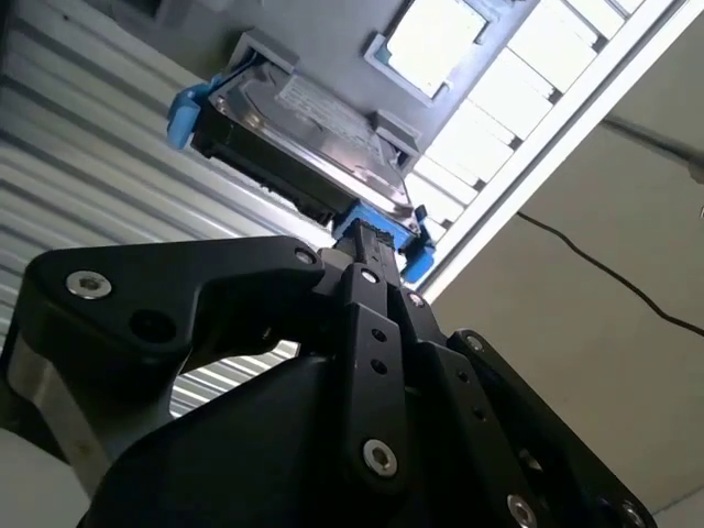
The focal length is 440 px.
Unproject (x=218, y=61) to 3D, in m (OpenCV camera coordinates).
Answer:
(-0.086, -0.131, 0.283)

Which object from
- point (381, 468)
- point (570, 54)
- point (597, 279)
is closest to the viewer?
point (381, 468)

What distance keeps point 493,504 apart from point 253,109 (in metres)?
0.153

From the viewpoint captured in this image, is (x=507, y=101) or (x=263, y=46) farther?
(x=507, y=101)

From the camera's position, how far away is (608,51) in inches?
11.20

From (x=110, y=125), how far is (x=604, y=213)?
3.383 ft

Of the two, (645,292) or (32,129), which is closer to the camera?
(32,129)

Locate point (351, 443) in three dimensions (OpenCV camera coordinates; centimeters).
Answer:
(0.0, 2.7, 6.4)

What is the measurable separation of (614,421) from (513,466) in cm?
187.3

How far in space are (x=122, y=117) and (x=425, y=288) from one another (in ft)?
0.892

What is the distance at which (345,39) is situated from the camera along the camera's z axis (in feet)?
0.898

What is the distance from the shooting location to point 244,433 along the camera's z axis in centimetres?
6.6

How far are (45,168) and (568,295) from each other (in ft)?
4.270

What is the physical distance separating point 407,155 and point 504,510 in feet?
0.791

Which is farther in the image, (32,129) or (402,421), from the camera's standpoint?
(32,129)

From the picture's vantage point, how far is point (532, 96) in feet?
0.984

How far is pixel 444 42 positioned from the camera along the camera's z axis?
264mm

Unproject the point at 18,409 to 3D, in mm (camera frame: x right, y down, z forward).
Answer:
(-57, 26, 74)

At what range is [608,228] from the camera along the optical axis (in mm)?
1026

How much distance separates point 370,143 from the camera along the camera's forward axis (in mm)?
225

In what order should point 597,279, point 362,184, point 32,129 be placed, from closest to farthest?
point 362,184
point 32,129
point 597,279

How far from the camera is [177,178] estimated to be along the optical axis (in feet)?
1.079

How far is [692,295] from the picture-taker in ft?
3.811
